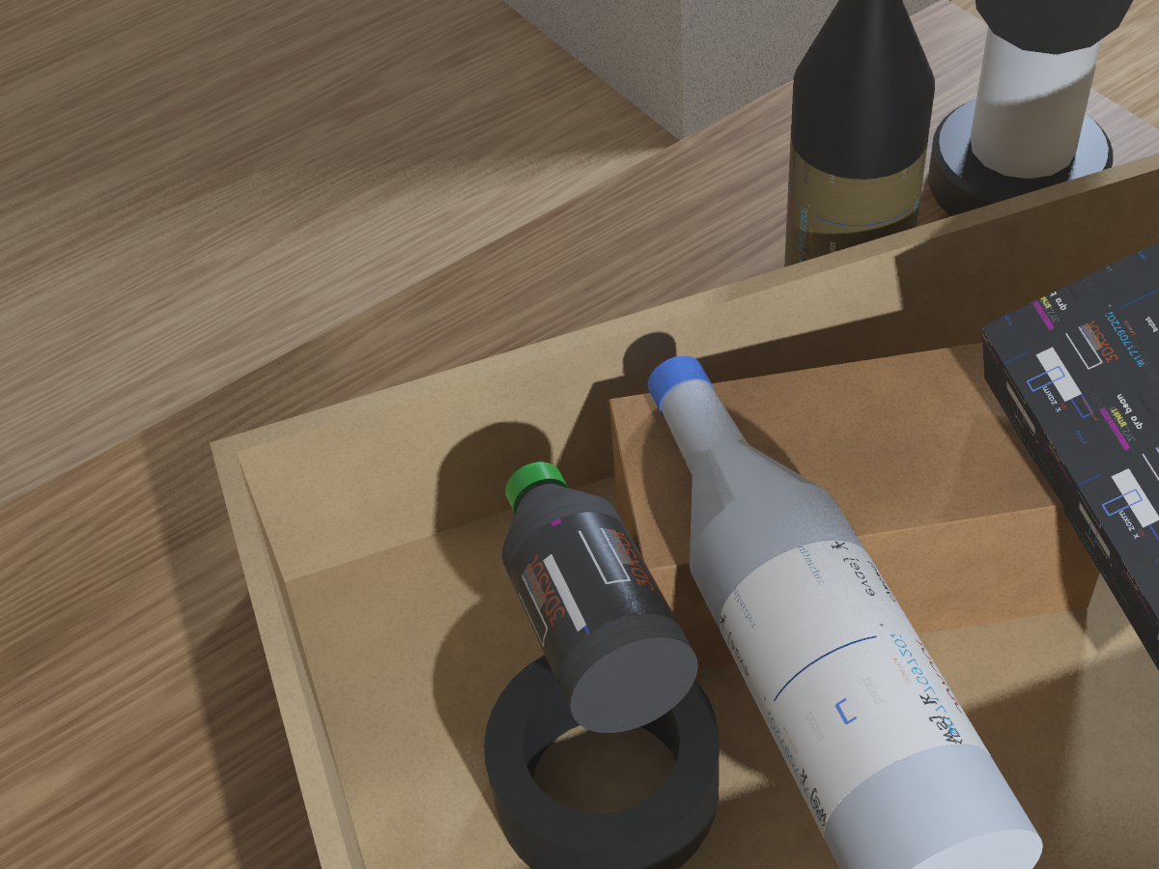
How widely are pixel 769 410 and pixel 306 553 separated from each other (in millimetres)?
270

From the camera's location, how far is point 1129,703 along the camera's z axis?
79.8 cm

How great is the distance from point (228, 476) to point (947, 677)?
385mm

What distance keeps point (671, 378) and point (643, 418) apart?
3.3cm

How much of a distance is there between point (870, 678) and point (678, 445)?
18.5cm

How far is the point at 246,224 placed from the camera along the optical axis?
89.57 inches

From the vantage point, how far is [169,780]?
0.810 meters

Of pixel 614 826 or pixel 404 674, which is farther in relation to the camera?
pixel 404 674

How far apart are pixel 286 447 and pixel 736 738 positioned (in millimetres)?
276

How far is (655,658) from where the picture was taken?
2.264 feet

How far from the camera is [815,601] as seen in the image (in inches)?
26.13

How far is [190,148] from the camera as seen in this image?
2.396 meters

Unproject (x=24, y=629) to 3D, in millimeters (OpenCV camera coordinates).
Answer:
(-312, 110, 877)

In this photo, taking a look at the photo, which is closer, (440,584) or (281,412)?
(440,584)

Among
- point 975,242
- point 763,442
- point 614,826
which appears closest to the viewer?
point 614,826

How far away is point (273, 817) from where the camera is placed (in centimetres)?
79.2

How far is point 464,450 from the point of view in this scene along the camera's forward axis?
85.2 cm

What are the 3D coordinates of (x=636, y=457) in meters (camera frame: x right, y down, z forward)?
(0.029, 0.012, 0.796)

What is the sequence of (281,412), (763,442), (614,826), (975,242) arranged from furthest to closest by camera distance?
(281,412) → (975,242) → (763,442) → (614,826)

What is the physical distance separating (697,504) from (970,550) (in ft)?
0.487

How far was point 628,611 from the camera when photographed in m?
0.690

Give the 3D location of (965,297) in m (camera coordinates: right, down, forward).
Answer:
(0.225, -0.080, 0.907)

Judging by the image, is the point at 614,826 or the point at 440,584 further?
the point at 440,584
